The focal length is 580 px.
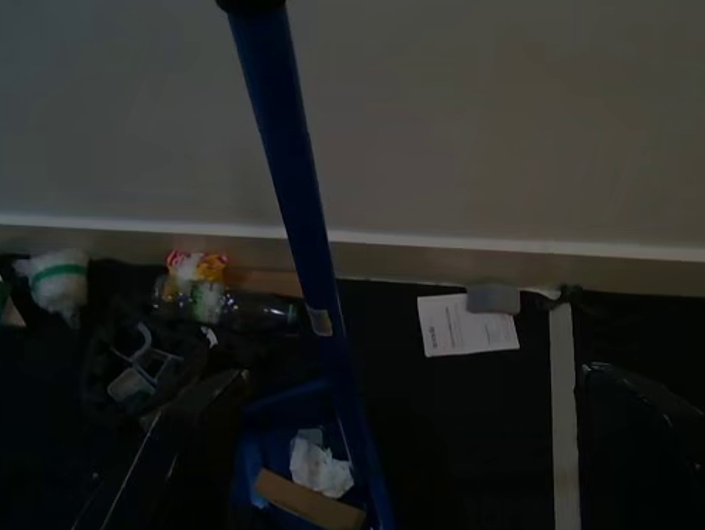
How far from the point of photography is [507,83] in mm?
577

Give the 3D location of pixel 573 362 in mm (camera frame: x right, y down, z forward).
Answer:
(303, 134, 780)

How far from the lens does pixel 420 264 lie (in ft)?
2.752

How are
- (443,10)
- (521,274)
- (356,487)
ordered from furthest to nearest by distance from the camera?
(521,274), (356,487), (443,10)

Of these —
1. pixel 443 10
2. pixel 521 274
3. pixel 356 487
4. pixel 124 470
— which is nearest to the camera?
pixel 124 470

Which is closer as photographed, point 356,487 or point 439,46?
point 439,46

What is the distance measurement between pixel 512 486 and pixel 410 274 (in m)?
0.326

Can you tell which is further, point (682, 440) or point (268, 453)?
point (268, 453)

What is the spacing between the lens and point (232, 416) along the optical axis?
104 mm

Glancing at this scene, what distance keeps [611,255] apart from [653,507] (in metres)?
0.755

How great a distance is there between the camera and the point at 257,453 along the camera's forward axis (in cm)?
74.6

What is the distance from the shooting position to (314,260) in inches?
12.22

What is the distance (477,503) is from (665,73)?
0.515 meters

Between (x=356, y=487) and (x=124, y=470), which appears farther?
(x=356, y=487)

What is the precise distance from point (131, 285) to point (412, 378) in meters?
0.458

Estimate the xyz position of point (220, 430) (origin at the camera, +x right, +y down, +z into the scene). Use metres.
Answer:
(-0.022, 0.028, 0.096)

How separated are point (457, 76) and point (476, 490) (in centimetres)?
48.4

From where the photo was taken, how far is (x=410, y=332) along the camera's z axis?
2.722ft

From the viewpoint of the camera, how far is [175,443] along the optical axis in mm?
81

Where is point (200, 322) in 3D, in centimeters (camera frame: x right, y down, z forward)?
(-21.9, 8.3, 82.9)

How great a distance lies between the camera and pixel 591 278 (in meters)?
0.815

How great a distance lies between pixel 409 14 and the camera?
0.528 metres

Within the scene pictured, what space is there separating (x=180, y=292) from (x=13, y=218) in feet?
0.948
